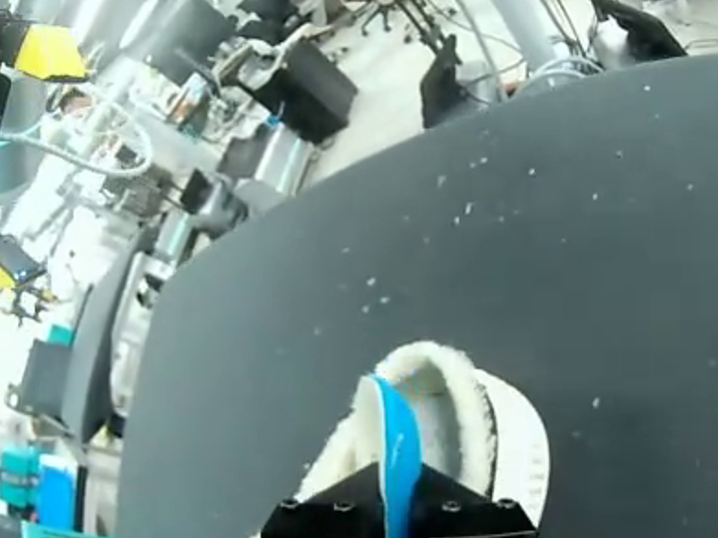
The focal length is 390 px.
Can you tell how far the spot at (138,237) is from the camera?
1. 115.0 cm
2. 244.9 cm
1.
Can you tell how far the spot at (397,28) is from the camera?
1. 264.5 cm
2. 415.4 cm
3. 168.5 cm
1.
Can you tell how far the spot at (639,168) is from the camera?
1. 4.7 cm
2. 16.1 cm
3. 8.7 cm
2.
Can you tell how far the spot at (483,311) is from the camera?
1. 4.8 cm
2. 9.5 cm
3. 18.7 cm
3.
